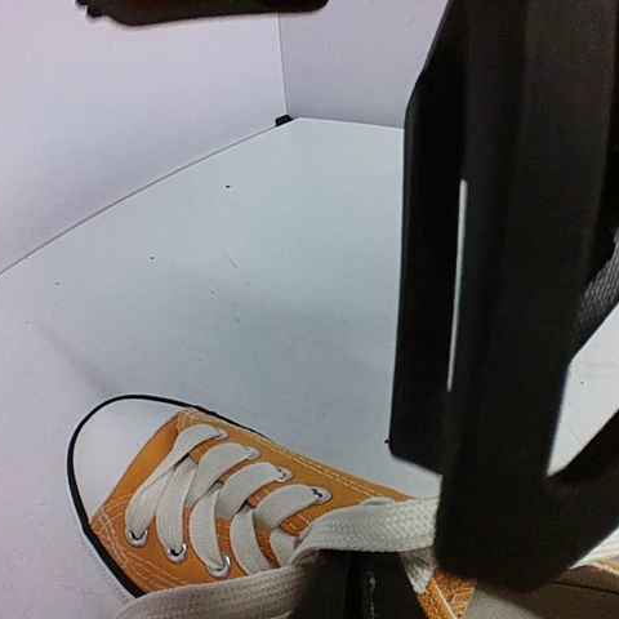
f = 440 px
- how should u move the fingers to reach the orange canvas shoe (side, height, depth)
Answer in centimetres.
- 4.6 centimeters to the left, 2.2 centimeters down, 1.3 centimeters forward.
